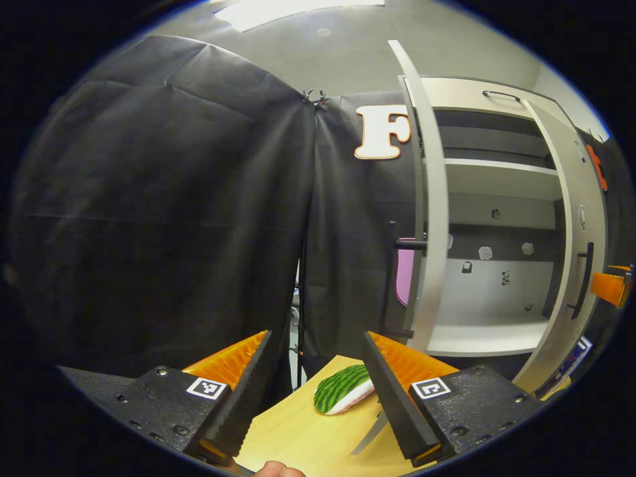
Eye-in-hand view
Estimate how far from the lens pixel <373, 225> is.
750 mm.
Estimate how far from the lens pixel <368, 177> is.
753 mm.
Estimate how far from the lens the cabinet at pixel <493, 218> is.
490 mm.
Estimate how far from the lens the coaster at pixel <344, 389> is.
458 mm.
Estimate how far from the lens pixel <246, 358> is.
99 mm.
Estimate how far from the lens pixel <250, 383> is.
75 mm.
